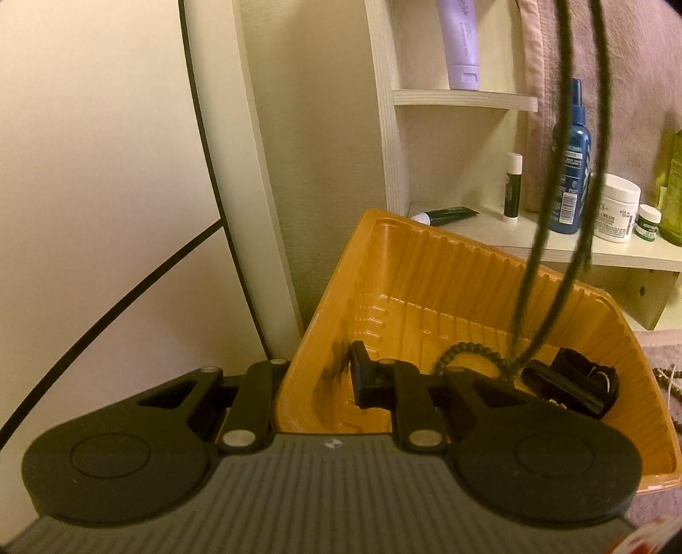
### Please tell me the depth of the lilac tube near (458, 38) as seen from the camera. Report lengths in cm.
19.8 centimetres.

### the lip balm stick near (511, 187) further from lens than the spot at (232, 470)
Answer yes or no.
Yes.

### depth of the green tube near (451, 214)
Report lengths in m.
0.303 metres.

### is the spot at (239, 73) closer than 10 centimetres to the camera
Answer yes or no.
No.

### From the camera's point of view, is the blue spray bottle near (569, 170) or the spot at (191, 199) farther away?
The spot at (191, 199).

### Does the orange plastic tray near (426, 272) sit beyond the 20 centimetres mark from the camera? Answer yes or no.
Yes.

